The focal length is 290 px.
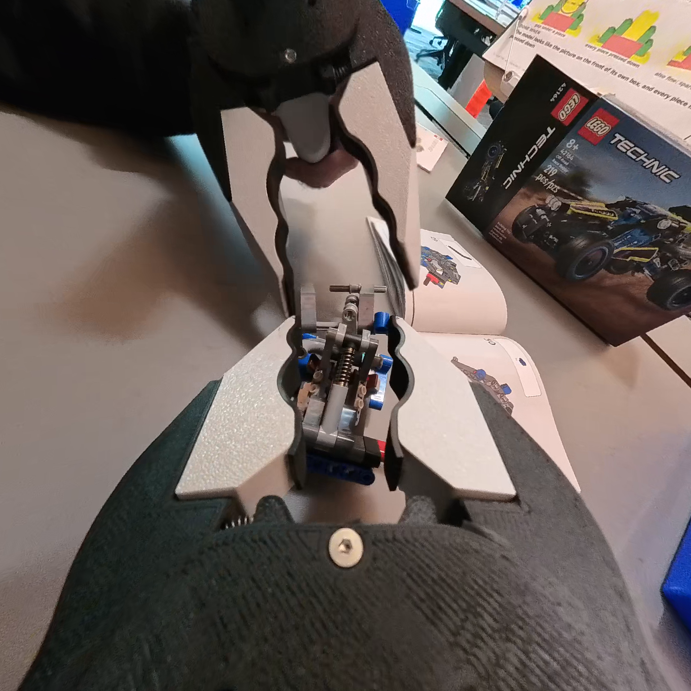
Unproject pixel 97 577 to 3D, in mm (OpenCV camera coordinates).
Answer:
(-42, 39, 49)

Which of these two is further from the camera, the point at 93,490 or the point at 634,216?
the point at 634,216

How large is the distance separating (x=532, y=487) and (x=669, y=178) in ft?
1.072

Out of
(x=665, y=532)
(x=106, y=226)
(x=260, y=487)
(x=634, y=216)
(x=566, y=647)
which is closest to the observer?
(x=566, y=647)

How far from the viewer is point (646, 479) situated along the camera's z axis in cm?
23.3

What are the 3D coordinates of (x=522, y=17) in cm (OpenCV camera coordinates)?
(22.5, -41.9, 37.0)

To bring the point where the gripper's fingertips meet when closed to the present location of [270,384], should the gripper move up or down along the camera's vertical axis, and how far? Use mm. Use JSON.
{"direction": "down", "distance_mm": 27}

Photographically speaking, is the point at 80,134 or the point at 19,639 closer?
the point at 19,639

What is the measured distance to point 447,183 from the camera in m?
0.401

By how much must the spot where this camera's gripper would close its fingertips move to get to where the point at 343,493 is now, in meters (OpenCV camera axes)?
(-0.001, 0.093, 0.000)

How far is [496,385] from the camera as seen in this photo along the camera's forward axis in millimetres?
214

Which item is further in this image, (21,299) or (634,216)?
(634,216)

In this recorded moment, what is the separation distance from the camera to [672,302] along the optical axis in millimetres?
267

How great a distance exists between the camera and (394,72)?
13.3 cm

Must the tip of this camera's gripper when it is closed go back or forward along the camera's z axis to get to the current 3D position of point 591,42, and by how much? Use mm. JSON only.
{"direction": "forward", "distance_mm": 181}

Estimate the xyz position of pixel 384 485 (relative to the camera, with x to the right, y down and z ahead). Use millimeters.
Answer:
(22, 79, 162)

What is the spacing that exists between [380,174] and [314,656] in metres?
0.161

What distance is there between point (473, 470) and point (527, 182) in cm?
34.3

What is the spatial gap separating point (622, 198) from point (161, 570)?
15.16 inches

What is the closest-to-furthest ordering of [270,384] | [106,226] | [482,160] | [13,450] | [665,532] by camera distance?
[270,384] < [13,450] < [106,226] < [665,532] < [482,160]

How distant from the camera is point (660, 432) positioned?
0.888 feet

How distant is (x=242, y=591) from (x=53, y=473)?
0.427ft

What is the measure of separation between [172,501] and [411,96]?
0.582 ft

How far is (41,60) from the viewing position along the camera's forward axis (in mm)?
197

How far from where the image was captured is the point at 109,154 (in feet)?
0.721

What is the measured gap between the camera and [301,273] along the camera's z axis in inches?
8.83

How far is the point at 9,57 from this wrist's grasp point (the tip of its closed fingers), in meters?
0.290
